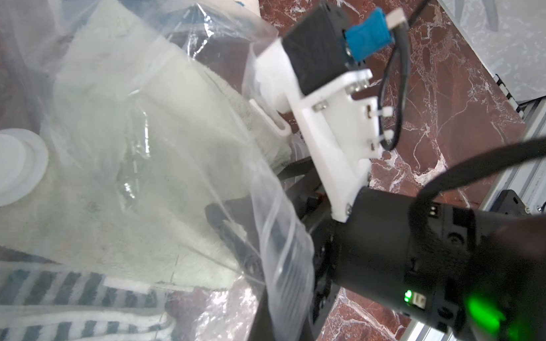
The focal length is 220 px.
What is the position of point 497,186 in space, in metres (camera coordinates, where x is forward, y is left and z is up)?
(0.325, -0.342, -0.022)

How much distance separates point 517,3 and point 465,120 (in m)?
0.213

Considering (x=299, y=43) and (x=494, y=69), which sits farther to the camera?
(x=494, y=69)

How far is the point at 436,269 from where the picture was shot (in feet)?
0.325

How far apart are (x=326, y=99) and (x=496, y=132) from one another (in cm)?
40.5

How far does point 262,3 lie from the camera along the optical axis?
10.58 inches

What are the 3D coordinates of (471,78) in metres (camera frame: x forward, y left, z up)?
(0.343, -0.322, 0.139)

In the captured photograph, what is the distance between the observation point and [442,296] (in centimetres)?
9.9

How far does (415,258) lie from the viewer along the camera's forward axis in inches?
4.07

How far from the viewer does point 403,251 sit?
0.346 feet

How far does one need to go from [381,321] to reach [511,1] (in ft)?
1.677

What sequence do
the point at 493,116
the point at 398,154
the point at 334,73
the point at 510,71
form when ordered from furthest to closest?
the point at 510,71
the point at 493,116
the point at 398,154
the point at 334,73

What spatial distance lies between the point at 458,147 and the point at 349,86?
1.045 feet

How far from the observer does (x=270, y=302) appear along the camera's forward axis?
0.255 ft

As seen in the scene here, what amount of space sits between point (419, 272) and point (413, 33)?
359 millimetres

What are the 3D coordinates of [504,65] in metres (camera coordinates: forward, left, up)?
(0.398, -0.439, 0.186)

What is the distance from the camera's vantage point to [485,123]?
337 millimetres

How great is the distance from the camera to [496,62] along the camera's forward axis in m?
0.404

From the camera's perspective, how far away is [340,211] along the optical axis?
0.118 meters

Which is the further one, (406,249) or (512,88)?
(512,88)

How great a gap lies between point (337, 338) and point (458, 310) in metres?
0.185

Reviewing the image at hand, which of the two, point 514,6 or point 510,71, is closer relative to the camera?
point 514,6

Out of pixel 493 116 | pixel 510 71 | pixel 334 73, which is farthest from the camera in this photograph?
pixel 510 71
